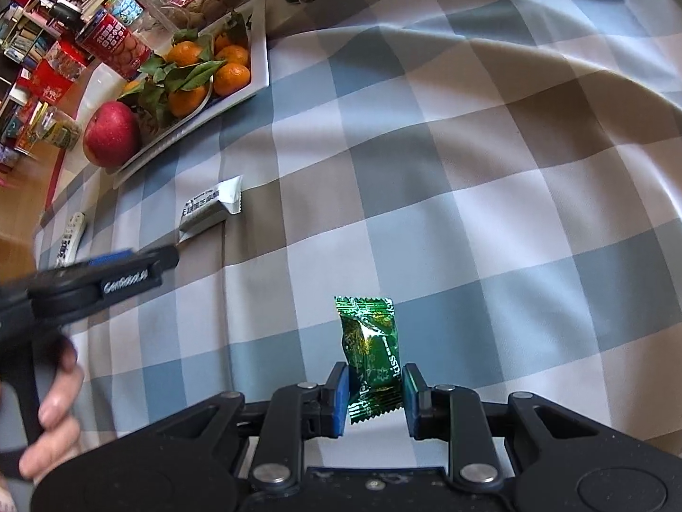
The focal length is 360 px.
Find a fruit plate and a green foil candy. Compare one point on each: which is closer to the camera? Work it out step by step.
Fruit plate: pixel (253, 10), depth ≈ 33.7 cm
Green foil candy: pixel (368, 340), depth ≈ 13.7 cm
Comparison: 13.7 < 33.7
Closer: green foil candy
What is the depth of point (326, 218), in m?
0.253
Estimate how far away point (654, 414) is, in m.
0.153
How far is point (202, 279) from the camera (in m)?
0.278
